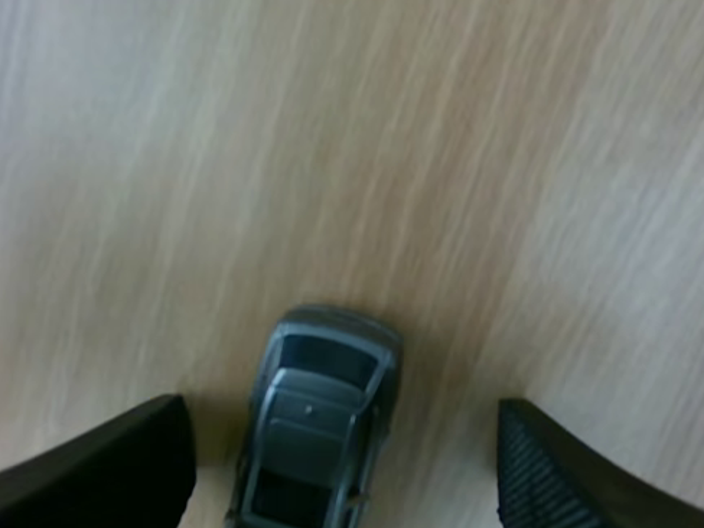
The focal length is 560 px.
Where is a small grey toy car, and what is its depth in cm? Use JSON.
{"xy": [310, 475], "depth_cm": 9.9}
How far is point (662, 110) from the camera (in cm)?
10.0
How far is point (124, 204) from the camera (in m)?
0.108
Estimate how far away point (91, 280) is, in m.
0.112
